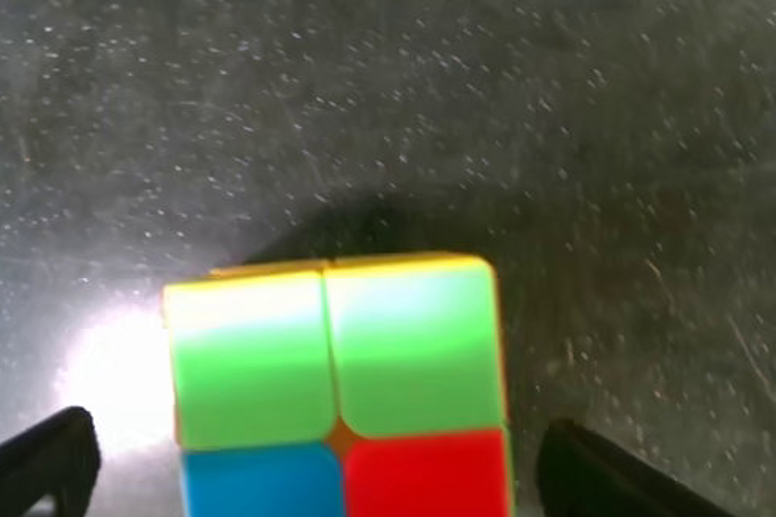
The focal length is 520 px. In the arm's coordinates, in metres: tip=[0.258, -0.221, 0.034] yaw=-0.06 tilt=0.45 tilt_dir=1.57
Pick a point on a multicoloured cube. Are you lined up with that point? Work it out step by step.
Multicoloured cube: pixel (337, 353)
Where the gripper would land: (319, 423)
Offset right in the picture ~ 0.003 m
Offset up in the picture ~ 0.018 m
Picture right, in the arm's axes = (cos(yaw), sin(yaw)) = (cos(-0.06), sin(-0.06)) = (0.998, -0.060)
Picture up, in the arm's axes = (-sin(yaw), cos(yaw)) = (0.060, 0.998)
Move = offset right * picture right + offset up * picture up = 0.003 * (0.998, -0.060) + 0.018 * (0.060, 0.998) = (0.004, 0.018) m
Goal = tip + move = (0.258, -0.221) + (0.004, 0.018) = (0.262, -0.203) m
Length of the move = sqrt(0.004**2 + 0.018**2) = 0.018 m
Lined up (within 0.02 m)? 0.018 < 0.02, so yes
